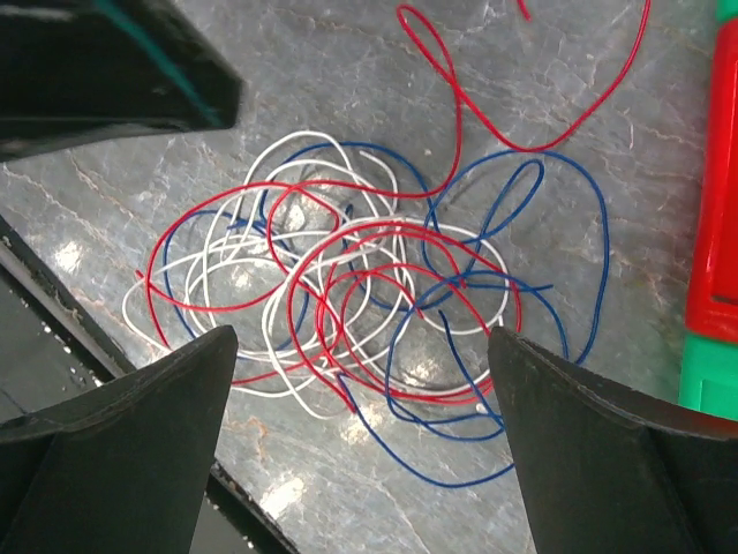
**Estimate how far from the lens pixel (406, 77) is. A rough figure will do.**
around 22 centimetres

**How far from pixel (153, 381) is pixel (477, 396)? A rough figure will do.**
around 17 centimetres

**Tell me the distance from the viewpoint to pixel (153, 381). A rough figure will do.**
around 10 centimetres

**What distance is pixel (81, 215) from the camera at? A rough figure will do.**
around 27 centimetres

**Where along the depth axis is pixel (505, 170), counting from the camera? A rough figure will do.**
around 22 centimetres

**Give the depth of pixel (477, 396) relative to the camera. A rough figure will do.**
around 23 centimetres

